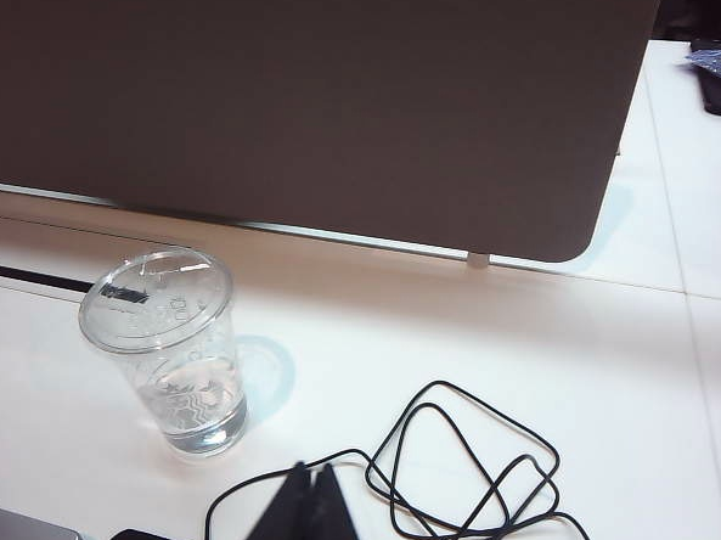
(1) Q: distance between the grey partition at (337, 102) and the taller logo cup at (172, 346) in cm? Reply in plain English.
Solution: The grey partition at (337, 102) and the taller logo cup at (172, 346) sit about 25.4 cm from each other.
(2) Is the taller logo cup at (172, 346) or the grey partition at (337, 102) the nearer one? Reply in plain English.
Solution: Comparing the taller logo cup at (172, 346) and the grey partition at (337, 102), the smaller distance from the camera belongs to the taller logo cup.
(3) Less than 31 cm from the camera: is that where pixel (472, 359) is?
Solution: Nope
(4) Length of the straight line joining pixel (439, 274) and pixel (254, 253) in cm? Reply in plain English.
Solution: The estimated distance from pixel (254, 253) to pixel (439, 274) is 20.7 cm.
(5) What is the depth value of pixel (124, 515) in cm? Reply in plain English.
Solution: The camera depth at pixel (124, 515) is 40.2 cm.
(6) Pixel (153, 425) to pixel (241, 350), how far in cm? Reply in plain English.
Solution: Measured in 3D, the distance from pixel (153, 425) to pixel (241, 350) is 9.6 cm.
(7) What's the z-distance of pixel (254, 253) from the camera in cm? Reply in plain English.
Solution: The camera depth at pixel (254, 253) is 62.0 cm.
